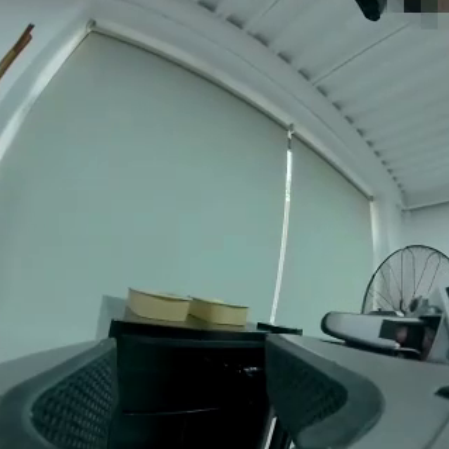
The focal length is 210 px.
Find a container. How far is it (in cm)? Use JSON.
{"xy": [161, 304], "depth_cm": 37.3}
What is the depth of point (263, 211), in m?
1.389
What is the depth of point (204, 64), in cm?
124.8
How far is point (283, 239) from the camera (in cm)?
144.7
